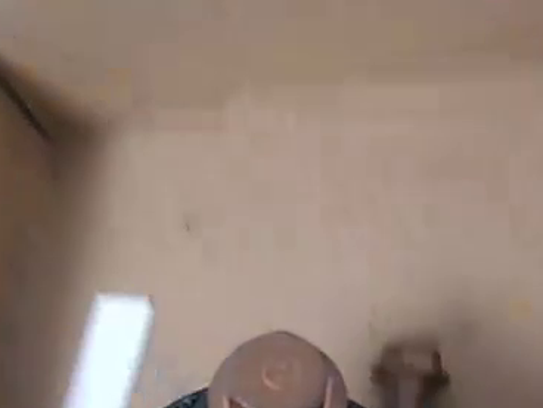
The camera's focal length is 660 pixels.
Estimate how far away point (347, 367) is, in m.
0.191
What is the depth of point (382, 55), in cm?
20.8
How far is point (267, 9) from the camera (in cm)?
19.3
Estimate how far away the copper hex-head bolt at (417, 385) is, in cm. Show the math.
Physical size ≈ 1.8 cm
Opposite edges: (384, 397), (448, 375)
Apparent size = √((448 − 384)² + (397 − 375)²) = 68 px
Distance = focal length × physical size ÷ apparent size = 660 × 1.8 ÷ 68 = 17.5 cm
